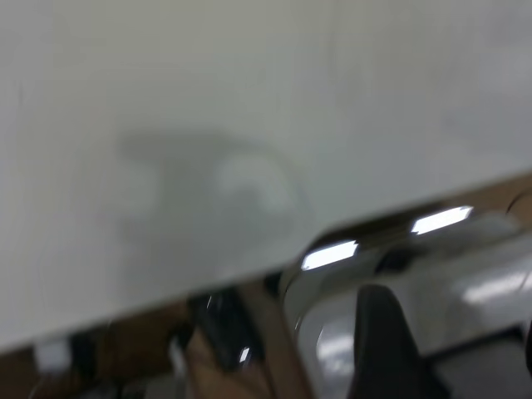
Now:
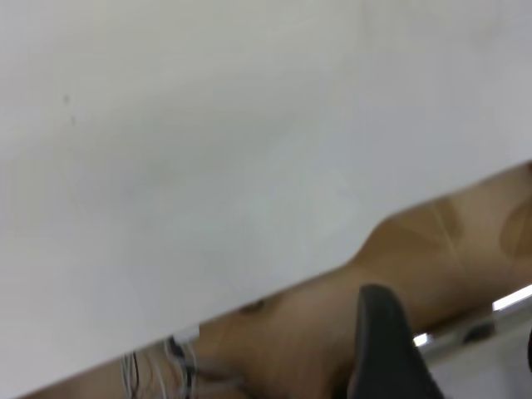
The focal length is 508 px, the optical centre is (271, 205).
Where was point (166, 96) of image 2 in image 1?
[125, 91]
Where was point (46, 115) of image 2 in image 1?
out of view
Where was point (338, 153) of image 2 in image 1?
[292, 167]
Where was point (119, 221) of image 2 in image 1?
[77, 216]
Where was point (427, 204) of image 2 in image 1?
[365, 220]
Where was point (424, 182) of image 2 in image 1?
[365, 201]
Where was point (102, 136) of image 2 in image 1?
[58, 129]
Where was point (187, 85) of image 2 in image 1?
[147, 82]
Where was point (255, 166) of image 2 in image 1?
[212, 173]
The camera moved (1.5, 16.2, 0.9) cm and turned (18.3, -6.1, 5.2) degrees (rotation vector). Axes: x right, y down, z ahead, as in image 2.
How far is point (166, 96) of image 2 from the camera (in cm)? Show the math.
In image 1: (125, 91)
Lens distortion: small
Without the rotation = (125, 91) rotated by (-18.3, 6.1, -5.2) degrees = (182, 267)
Shift in y = 267 - 96 = 171 px
Pixels from centre = 267 - 205 = 62 px
Depth = (focal length × move down - pixels from centre × move ahead) / shift = (508 × 16.2 - 62 × 0.9) / 171 = (8229.6 - 55.8) / 171 = 8173.8 / 171 = 47.8 cm
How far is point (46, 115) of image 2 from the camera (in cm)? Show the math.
In image 1: out of view, so can't triangulate
Estimated depth ≈ 47.5 cm
